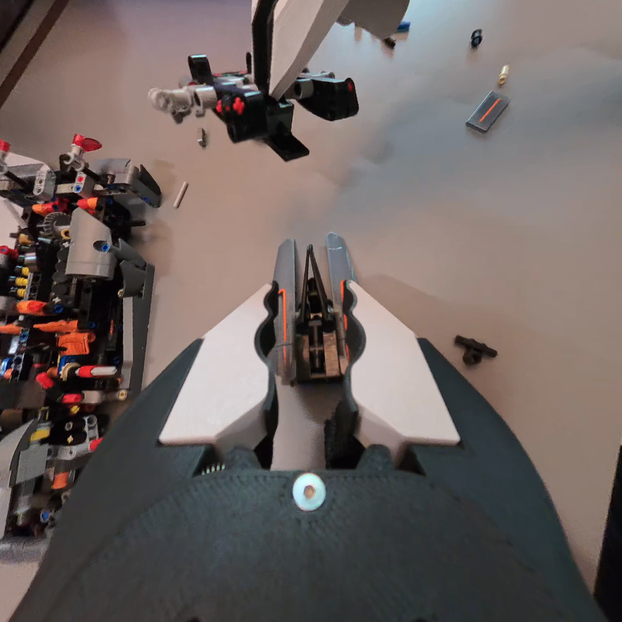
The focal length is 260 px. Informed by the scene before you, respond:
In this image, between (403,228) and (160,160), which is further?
(160,160)

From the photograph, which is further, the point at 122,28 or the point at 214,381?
the point at 122,28

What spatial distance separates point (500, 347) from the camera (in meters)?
0.164

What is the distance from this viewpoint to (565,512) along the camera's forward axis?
14.3 cm

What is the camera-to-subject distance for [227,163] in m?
0.221

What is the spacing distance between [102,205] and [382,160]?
0.216m

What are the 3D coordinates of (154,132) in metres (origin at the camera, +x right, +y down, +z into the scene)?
(-0.143, -0.164, 0.239)

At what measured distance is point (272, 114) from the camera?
126mm

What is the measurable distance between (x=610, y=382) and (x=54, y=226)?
0.389 m

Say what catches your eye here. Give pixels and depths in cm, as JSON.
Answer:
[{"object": "dark tile", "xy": [486, 111], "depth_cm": 19.4}, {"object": "black connector", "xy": [474, 350], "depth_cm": 16.1}, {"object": "chassis", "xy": [67, 303], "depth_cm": 17.7}]

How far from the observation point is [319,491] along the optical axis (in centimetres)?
5.0

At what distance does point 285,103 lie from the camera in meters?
0.129

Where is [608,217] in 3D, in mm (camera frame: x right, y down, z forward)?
(195, -61, 171)

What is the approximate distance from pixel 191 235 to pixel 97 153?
137 millimetres

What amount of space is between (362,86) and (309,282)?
0.181 m

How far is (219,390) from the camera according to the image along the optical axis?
0.074m

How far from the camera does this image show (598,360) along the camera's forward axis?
0.155m

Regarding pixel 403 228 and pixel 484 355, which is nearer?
pixel 484 355
